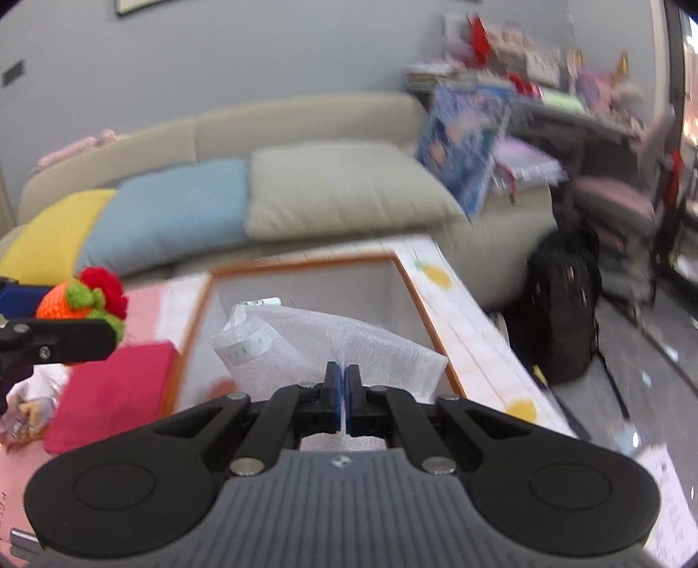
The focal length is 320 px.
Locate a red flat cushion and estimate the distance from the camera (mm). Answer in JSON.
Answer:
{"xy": [114, 393], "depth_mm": 204}

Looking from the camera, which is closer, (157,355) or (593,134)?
(157,355)

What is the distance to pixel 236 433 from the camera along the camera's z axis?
7.3 centimetres

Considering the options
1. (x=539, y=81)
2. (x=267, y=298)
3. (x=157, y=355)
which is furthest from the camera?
(x=539, y=81)

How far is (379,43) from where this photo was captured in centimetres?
116.6

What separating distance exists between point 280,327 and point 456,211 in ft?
2.001

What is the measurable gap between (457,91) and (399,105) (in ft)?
1.738

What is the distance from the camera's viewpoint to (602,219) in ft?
3.254

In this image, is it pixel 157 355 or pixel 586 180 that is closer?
pixel 157 355

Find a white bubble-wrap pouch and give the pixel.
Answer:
(332, 345)

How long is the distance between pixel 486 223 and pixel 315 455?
805 mm

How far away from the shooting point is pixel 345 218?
1.991ft

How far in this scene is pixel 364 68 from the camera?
1.228 metres

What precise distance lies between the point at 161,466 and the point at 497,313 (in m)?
0.940

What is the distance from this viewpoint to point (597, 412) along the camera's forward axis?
2.216ft

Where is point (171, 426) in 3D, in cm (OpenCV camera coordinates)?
(-4.3, 3.3, 6.9)

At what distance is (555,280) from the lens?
2.171 ft

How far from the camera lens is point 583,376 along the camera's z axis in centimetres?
77.3

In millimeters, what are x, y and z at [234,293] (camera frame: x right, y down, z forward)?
(-126, 0, 364)
